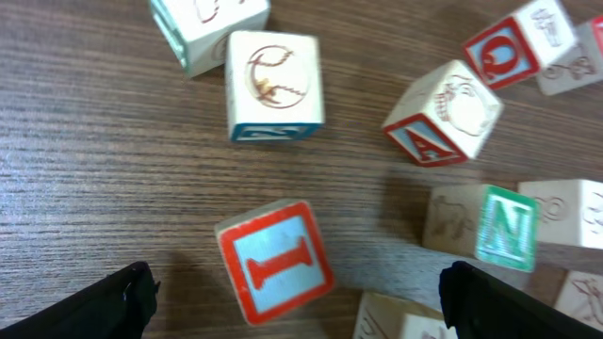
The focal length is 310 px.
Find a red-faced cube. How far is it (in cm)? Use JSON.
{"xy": [515, 48], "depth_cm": 14.1}
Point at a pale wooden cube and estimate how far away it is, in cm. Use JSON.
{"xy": [482, 217], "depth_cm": 11.8}
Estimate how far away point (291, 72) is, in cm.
10.3
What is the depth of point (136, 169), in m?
0.11
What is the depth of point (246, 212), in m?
0.12
